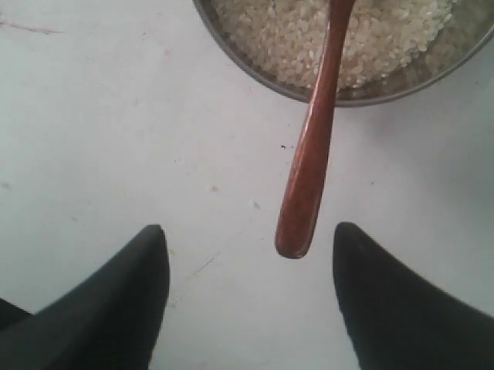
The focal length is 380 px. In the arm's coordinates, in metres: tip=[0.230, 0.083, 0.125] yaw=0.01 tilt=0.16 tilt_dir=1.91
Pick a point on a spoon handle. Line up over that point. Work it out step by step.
Spoon handle: pixel (301, 203)
Spot straight below the gripper: (255, 183)
Error right in the picture ~ 0.019 m
Error up in the picture ~ 0.013 m (measured parallel to the ground, though from here the point appears below the landing spot)
Picture right, in the arm's axes = (cos(yaw), sin(yaw)) = (cos(0.01), sin(0.01)) = (1.000, 0.010)
Picture up, in the arm's axes = (-sin(yaw), cos(yaw)) = (-0.010, 1.000)
Move = error right * picture right + error up * picture up = 0.019 * (1.000, 0.010) + 0.013 * (-0.010, 1.000) = (0.019, 0.013) m
Goal = tip + move = (0.230, 0.083) + (0.019, 0.013) = (0.249, 0.096) m
Distance to move = sqrt(0.019**2 + 0.013**2) = 0.023 m
Lined up to begin with (within 0.02 m)? 0.023 >= 0.02, so no
